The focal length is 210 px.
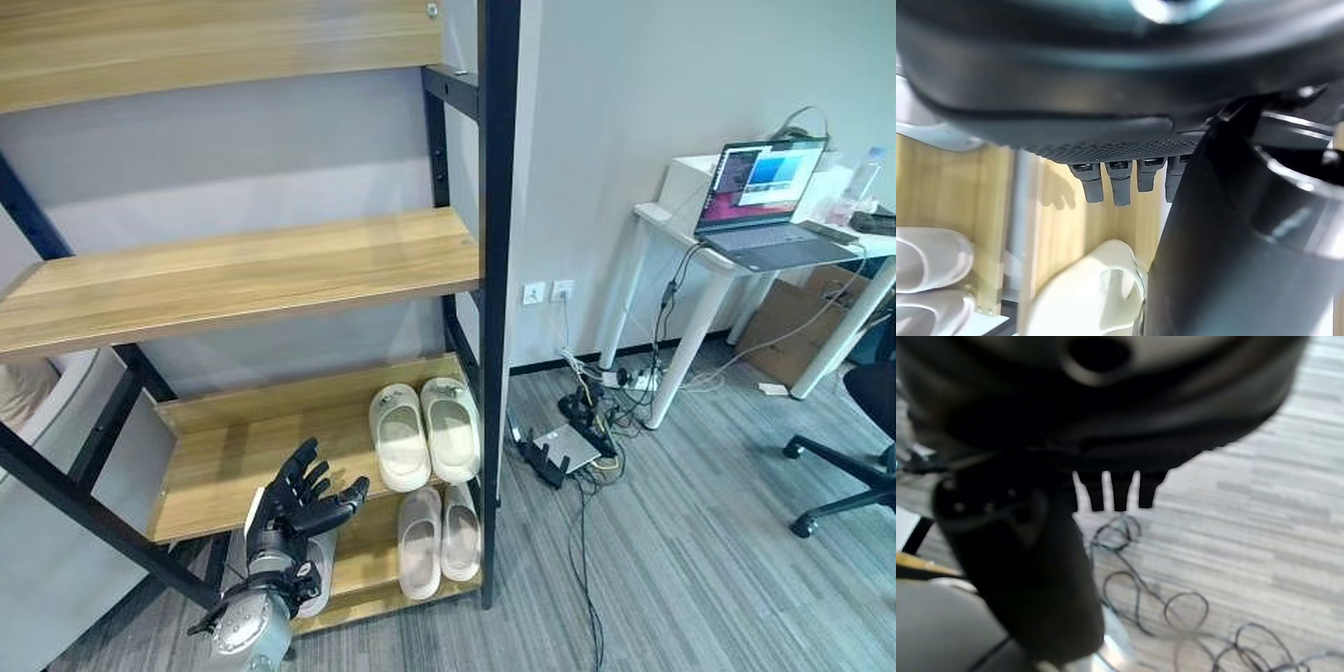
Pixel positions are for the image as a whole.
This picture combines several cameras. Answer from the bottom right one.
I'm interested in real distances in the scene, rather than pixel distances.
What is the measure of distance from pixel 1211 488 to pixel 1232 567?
0.23 meters

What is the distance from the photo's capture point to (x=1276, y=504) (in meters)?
0.57

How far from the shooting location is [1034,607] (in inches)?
3.51

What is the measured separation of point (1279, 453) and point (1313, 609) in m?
0.42

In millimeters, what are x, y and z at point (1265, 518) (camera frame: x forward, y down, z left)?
(564, 26, -391)

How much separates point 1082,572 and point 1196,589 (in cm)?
50.4

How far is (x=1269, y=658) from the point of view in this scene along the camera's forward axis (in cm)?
45.4

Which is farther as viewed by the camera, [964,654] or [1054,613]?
[964,654]

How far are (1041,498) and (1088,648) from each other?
0.09 meters

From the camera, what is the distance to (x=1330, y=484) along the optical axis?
0.58 metres

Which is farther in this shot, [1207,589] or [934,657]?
[1207,589]

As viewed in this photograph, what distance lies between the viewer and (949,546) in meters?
0.07

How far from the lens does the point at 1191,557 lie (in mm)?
550

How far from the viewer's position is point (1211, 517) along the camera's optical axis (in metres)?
0.58

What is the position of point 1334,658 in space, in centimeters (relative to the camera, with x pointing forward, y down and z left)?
(43.7, 32.4, -46.4)

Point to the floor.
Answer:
(1246,546)

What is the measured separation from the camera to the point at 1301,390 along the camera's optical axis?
70.6 centimetres

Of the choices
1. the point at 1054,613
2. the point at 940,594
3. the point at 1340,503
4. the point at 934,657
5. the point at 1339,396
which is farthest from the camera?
the point at 1339,396
